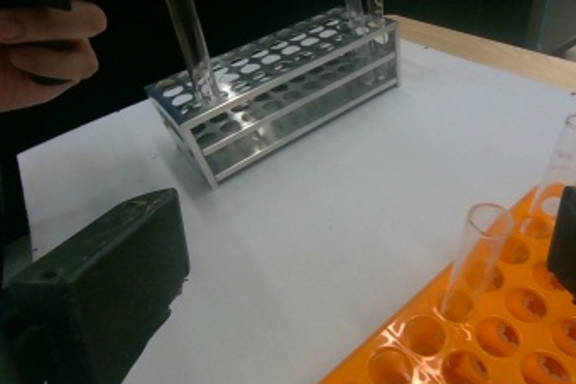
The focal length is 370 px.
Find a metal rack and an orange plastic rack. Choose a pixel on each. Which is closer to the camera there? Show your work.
Metal rack: pixel (303, 73), depth ≈ 36.4 cm
Orange plastic rack: pixel (531, 354), depth ≈ 15.5 cm
Depths: 15.5 < 36.4
Closer to the camera: orange plastic rack
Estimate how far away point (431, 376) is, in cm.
15.4
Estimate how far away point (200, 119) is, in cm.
30.0
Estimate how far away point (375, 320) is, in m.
0.23
